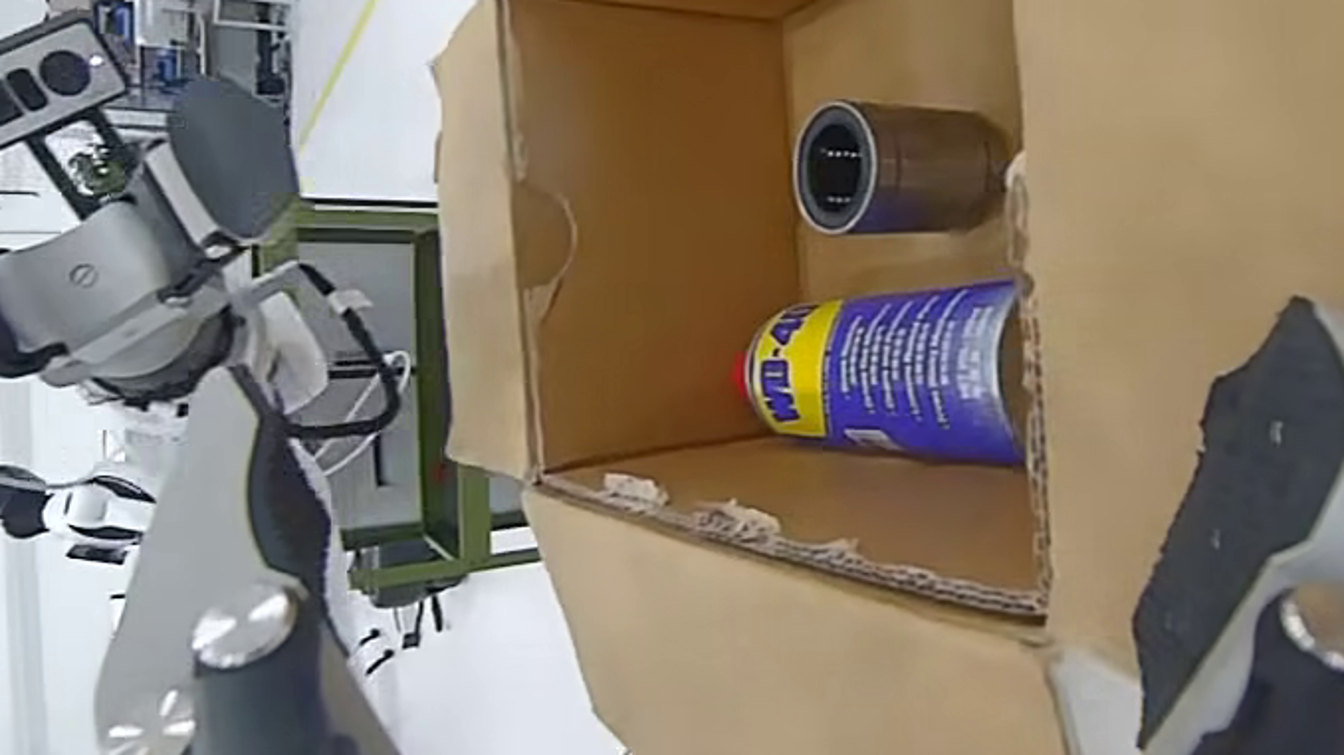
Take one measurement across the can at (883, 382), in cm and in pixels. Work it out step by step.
True size ≈ 6.0 cm
Edges: (883, 294), (883, 450)
Size in the image = 450 − 294 = 156 px
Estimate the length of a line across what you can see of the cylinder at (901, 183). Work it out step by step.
True size ≈ 4.6 cm
Edges: (901, 107), (901, 232)
Size in the image = 232 − 107 = 125 px
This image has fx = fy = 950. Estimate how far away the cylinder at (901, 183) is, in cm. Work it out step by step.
Distance from the camera = focal length × true size / size in the image = 950 × 4.6 / 125 = 35.0 cm
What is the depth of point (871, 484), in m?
0.33
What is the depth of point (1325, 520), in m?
0.08
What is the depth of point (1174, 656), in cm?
8.6
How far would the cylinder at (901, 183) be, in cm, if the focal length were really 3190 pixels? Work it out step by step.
Distance from the camera = focal length × true size / size in the image = 3190 × 4.6 / 125 = 117.4 cm
